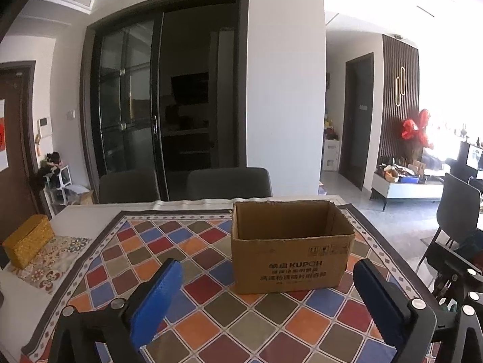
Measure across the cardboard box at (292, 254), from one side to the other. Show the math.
Physical size: about 20.2 cm
Edge pixels: (292, 201), (293, 290)
Size in pixels = sqrt((293 - 292)^2 + (290 - 201)^2) = 89 px
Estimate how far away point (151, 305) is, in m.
0.075
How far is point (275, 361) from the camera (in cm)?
27.0
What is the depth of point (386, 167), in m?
2.227
